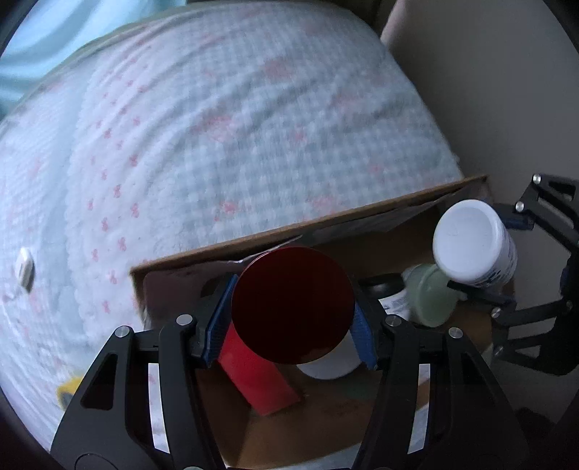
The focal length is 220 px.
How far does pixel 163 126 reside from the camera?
0.704ft

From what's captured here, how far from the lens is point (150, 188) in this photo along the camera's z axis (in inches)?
7.92

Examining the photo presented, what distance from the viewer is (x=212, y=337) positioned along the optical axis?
0.072m

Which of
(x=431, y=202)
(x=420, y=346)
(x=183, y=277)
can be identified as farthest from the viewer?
(x=431, y=202)

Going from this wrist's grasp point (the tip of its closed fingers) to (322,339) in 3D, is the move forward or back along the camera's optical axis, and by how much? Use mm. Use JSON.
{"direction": "back", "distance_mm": 44}

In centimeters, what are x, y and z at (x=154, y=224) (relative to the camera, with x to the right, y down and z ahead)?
(-13.7, 0.2, 19.6)

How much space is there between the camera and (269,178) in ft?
0.730

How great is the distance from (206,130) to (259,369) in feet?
0.791

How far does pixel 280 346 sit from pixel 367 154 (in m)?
0.231

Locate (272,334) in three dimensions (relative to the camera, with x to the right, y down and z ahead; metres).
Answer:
(-0.007, 0.045, 0.082)

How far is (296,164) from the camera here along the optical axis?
0.230 m

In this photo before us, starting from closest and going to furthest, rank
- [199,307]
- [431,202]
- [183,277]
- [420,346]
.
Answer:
[420,346] < [199,307] < [183,277] < [431,202]

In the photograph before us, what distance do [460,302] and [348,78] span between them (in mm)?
343

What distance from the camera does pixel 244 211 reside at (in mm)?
213

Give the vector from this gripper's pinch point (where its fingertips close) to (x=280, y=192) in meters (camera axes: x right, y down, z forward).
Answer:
(-0.009, -0.065, 0.091)

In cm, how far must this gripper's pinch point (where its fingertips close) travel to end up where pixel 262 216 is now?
9.7

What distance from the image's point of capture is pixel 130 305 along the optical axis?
17.7 centimetres

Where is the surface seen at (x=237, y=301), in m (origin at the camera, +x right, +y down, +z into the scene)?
(-0.021, 0.031, 0.081)

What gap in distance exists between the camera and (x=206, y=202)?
20.8 cm

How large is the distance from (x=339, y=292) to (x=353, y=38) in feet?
1.443

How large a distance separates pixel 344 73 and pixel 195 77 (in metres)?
0.212

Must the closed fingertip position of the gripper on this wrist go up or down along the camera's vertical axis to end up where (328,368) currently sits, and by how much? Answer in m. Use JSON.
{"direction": "down", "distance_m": 0.077}

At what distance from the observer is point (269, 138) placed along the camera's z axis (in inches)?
9.08

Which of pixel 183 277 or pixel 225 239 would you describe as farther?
pixel 225 239

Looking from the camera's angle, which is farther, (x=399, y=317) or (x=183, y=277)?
(x=183, y=277)

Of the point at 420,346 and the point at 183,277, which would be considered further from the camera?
the point at 183,277

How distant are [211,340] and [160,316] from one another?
6.4cm
